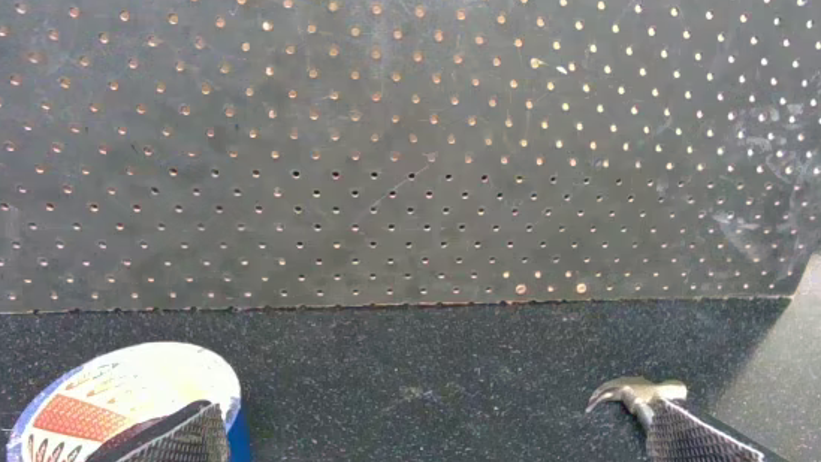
(1) In the camera image, which side of the gripper is the tape roll @ column 136, row 385 on: left or right?
Solution: left
(2) Horizontally, is the gripper to the left or right of the pegboard @ column 359, row 142 in the frame?
Solution: right
(3) Which vertical direction in the image is the pegboard @ column 359, row 142 from the tape roll @ column 136, row 385? Answer up or down.
Solution: up
(4) Is advancing the gripper 50 cm too little to take its fingertips up to the pegboard @ column 359, row 142? True or false?
Solution: false
